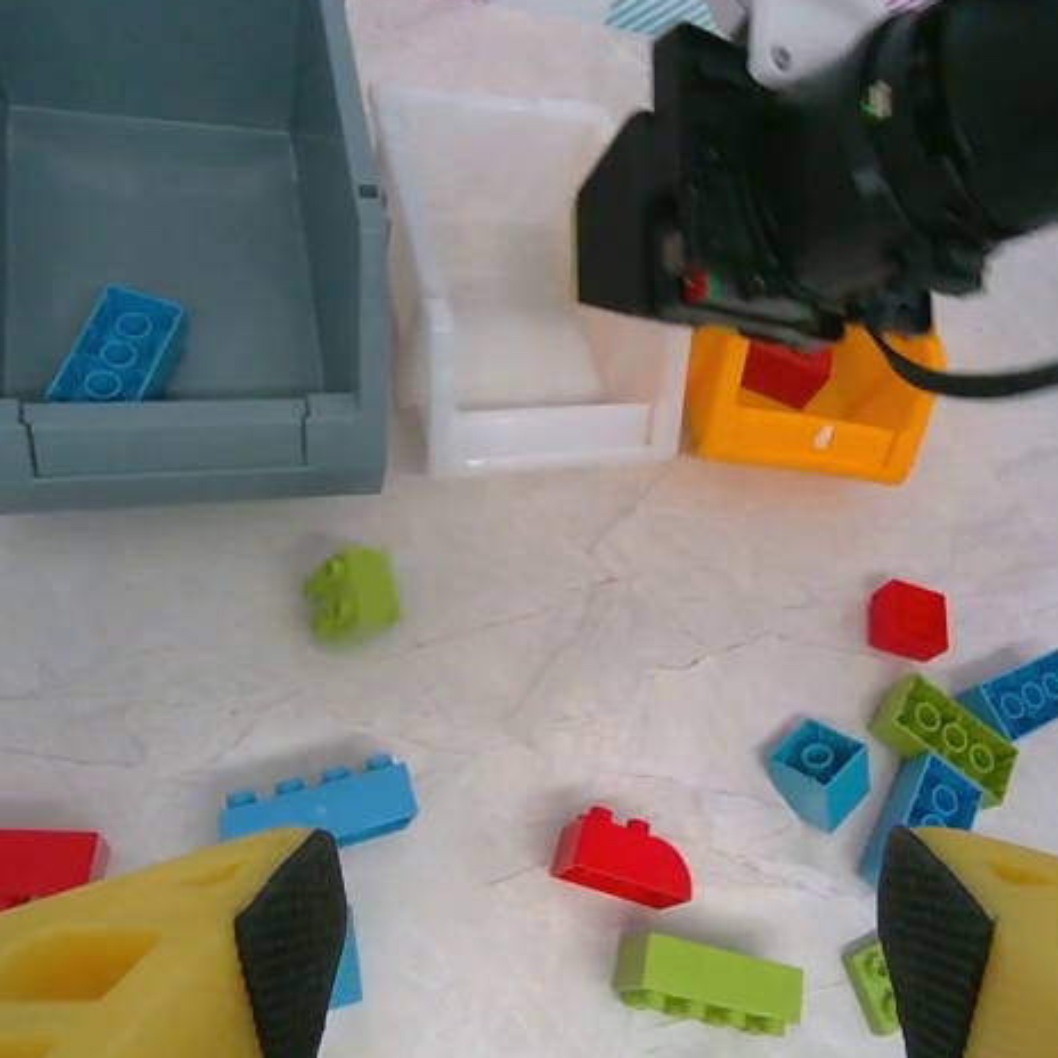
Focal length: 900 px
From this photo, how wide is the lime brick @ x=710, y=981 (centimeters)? ~2.6 cm
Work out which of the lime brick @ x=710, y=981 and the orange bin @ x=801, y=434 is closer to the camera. The lime brick
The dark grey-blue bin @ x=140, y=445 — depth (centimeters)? ~31.9 cm
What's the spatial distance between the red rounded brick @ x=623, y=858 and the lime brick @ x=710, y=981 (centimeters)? ~5.3 cm
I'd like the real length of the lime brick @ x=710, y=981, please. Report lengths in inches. ~2.8 in
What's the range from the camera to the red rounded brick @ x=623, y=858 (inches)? ~13.1 in
